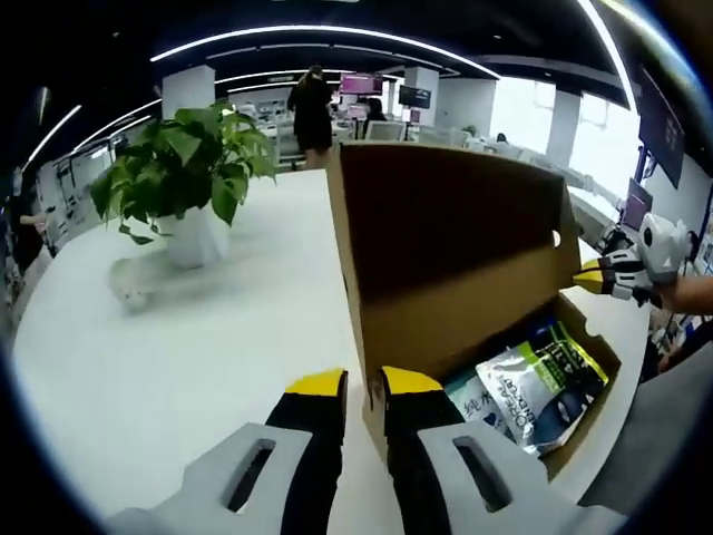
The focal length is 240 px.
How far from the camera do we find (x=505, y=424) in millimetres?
158

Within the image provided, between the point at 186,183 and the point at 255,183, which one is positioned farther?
the point at 255,183

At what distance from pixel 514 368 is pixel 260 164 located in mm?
515

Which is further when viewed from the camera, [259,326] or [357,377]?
[259,326]

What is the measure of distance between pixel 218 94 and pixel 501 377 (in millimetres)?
7132

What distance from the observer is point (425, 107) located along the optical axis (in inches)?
128.62

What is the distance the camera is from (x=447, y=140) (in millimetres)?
2788

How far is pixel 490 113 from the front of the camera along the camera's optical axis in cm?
430.9

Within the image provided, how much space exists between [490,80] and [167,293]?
6945mm

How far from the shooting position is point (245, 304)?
0.32 m

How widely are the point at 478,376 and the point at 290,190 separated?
2.348 feet

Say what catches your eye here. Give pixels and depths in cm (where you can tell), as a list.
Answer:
- person (312,106): 210.3 cm
- table (201,356): 24.1 cm
- white pot (197,241): 34.6 cm
- brown cardboard shoe box (587,414)

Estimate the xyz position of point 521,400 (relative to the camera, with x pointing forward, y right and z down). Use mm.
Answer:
(158, 148, 128)

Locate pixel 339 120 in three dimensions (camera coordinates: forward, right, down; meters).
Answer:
(3.098, -0.393, -2.195)

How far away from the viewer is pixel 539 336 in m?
0.22

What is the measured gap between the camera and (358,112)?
279.9 cm

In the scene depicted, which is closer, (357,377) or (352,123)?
(357,377)

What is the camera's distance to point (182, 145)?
195 mm
